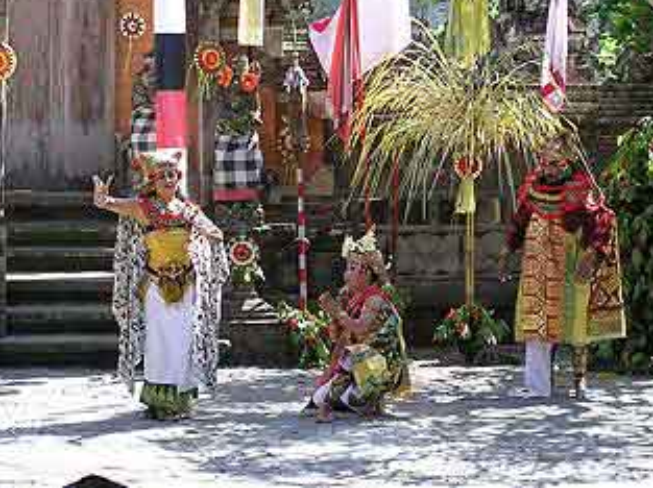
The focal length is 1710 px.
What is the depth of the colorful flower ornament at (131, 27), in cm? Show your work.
Opposite edges: (132, 11), (132, 40)
Actual span ≈ 26.3 cm
Apparent span = 40 - 11 = 29 px
Depth = focal length · actual span / apparent span = 1710 · 26.3 / 29 = 1550.8 cm
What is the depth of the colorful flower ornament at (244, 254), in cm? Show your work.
Opposite edges: (228, 252), (258, 252)
Actual span ≈ 22.1 cm
Apparent span = 258 - 228 = 30 px
Depth = focal length · actual span / apparent span = 1710 · 22.1 / 30 = 1259.7 cm
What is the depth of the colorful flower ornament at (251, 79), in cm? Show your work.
Opposite edges: (254, 61), (247, 93)
Actual span ≈ 24.2 cm
Apparent span = √((254 - 247)² + (93 - 61)²) = 33 px
Depth = focal length · actual span / apparent span = 1710 · 24.2 / 33 = 1254.0 cm
